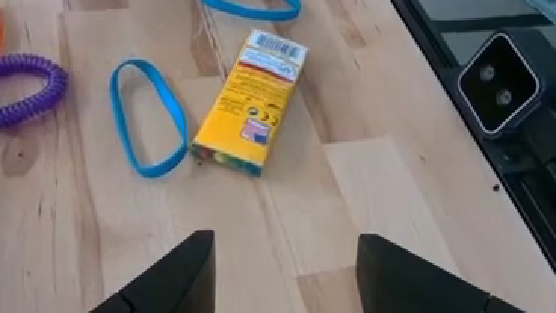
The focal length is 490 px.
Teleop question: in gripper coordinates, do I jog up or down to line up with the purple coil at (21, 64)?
You'd move up.
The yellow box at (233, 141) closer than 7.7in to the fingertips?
Yes.
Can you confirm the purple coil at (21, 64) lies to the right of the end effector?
No.
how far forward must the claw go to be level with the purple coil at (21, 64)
The purple coil at (21, 64): 16.9cm.
